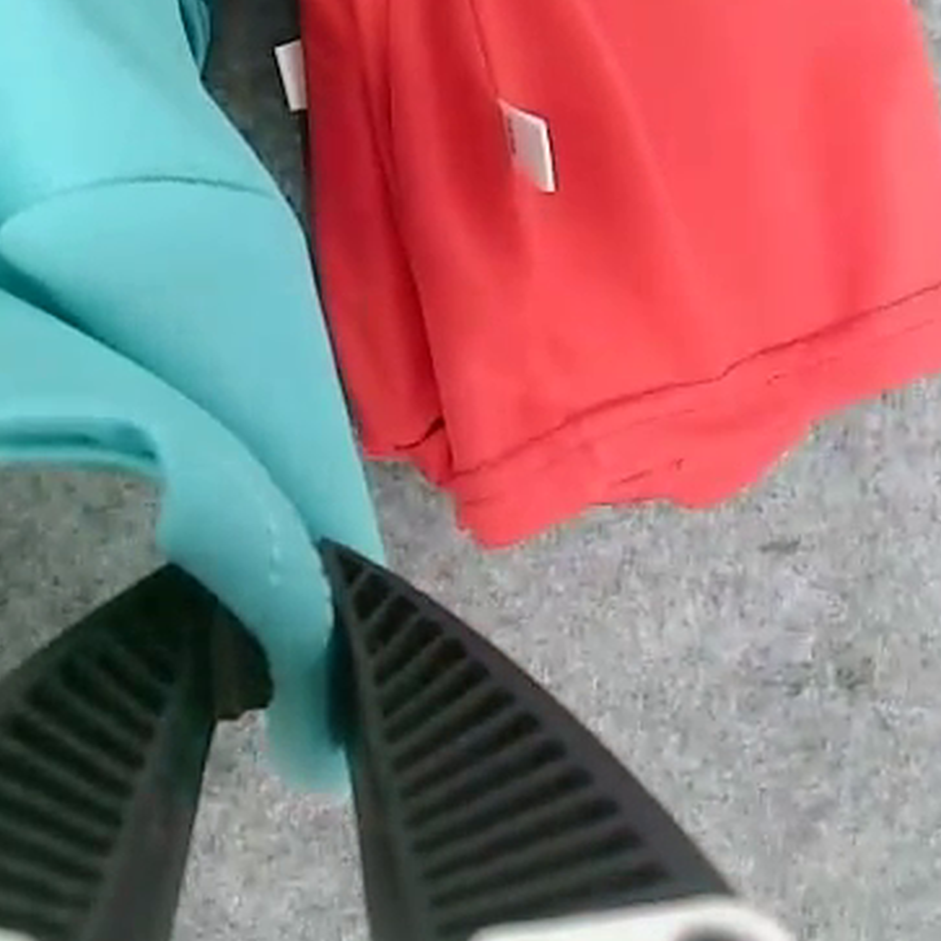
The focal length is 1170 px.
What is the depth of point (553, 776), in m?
0.10
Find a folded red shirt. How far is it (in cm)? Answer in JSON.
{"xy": [602, 143], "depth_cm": 24.4}
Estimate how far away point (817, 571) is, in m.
0.33
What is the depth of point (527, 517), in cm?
24.0
